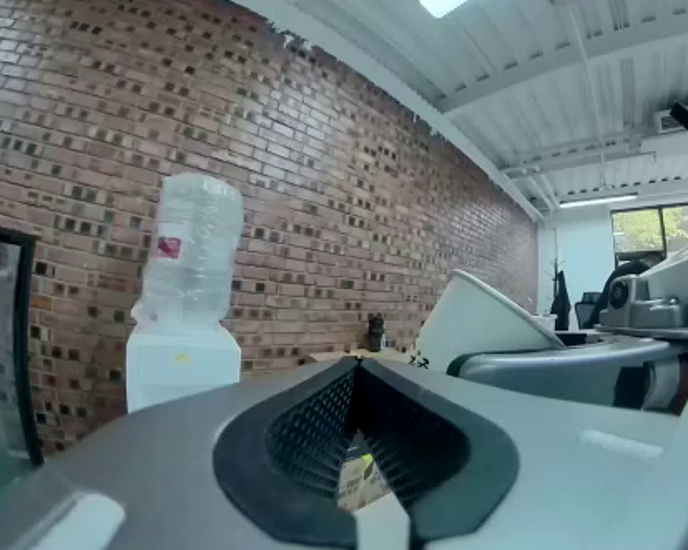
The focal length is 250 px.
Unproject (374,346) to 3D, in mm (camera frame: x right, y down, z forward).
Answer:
(166, 394, 1357)

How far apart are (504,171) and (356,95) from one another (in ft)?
7.71

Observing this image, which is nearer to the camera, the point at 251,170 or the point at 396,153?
the point at 251,170

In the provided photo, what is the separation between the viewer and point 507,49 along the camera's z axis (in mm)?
1231

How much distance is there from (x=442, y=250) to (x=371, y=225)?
2.589ft

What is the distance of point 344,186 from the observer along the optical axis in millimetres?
1333

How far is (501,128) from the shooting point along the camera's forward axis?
7.246 feet

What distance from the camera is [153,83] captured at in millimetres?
722

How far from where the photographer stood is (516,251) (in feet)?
10.16

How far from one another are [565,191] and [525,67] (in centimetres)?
304.7

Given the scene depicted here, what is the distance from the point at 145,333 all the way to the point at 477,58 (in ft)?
8.51

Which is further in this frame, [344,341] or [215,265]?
[344,341]

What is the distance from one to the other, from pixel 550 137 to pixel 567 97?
69.9cm

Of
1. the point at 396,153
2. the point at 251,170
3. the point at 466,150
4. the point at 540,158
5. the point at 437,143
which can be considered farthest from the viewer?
the point at 540,158

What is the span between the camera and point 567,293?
314.1 centimetres

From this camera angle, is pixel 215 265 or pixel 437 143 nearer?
pixel 215 265

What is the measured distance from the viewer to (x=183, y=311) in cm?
61.7

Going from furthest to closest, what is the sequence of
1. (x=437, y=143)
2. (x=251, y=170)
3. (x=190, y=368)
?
(x=437, y=143) → (x=251, y=170) → (x=190, y=368)

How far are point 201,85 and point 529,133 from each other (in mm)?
3155

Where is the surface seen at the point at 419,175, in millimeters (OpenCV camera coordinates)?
(568, -742, 1730)

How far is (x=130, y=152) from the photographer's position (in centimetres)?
72.8

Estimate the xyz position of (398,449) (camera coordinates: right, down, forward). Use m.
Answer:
(0.019, 0.066, 0.085)

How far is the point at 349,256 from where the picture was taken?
4.517 ft
